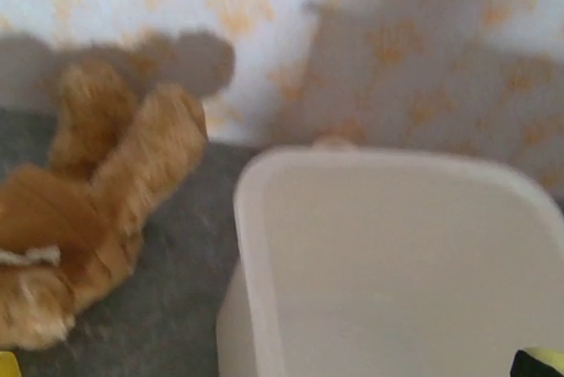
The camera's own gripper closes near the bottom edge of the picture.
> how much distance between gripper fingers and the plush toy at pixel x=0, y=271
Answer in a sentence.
Measured from the fingertips, the plush toy at pixel x=0, y=271 is 25.9 centimeters away.
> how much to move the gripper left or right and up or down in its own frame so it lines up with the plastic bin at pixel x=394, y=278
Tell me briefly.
Move 12.1 centimeters to the right and 19.7 centimeters down.
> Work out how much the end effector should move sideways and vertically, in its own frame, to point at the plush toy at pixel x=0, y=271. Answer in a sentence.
The gripper should go 15.8 centimeters to the left and 10.3 centimeters down.
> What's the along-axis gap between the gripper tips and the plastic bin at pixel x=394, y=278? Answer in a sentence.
Along the tool axis, the plastic bin at pixel x=394, y=278 sits beyond the tool tip by 30.4 centimeters.
